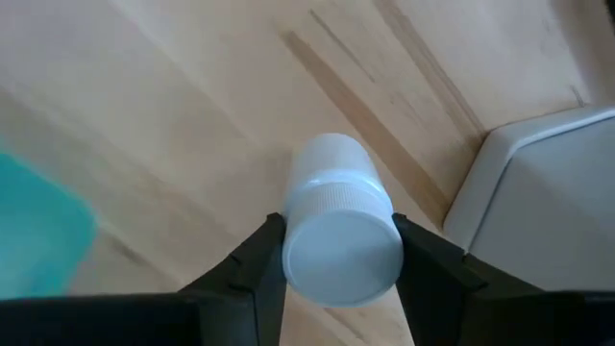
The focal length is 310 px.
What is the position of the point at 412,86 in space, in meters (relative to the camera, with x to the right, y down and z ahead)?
(0.050, -0.043, 0.156)

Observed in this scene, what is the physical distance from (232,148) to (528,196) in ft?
0.461

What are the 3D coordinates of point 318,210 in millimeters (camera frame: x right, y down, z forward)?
(1, 10, 85)

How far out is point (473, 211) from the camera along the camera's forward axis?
0.169 m

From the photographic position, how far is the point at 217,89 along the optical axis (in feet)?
0.469

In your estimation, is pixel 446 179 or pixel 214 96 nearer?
pixel 214 96

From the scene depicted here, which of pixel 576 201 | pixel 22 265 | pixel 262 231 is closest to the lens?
pixel 262 231

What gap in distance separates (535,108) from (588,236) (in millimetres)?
87

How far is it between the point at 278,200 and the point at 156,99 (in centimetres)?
7.6

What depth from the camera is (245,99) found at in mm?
146

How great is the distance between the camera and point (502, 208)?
0.154m

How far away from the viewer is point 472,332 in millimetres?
58

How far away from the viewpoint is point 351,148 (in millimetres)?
124

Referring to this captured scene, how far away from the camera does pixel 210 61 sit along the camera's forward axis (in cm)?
13.9

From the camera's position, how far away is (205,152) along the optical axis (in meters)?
0.152

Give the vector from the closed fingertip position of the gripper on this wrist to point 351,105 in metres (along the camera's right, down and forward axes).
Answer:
(0.008, -0.052, 0.046)

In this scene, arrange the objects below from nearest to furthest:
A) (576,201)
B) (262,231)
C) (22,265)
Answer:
(262,231)
(576,201)
(22,265)

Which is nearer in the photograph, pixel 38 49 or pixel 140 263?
pixel 38 49

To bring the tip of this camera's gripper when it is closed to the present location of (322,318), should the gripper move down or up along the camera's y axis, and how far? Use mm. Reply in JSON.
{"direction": "down", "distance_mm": 76}

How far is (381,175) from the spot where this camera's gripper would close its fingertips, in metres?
0.069

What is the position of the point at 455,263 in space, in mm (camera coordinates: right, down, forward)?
(32, 20, 69)

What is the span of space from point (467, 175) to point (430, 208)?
28 mm

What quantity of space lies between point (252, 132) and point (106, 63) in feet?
0.223

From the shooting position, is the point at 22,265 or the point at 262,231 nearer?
the point at 262,231

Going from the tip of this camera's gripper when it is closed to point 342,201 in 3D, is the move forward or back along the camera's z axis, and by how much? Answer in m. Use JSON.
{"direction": "back", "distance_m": 0.023}

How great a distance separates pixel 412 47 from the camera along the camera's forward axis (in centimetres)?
15.0

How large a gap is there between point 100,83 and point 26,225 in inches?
3.22
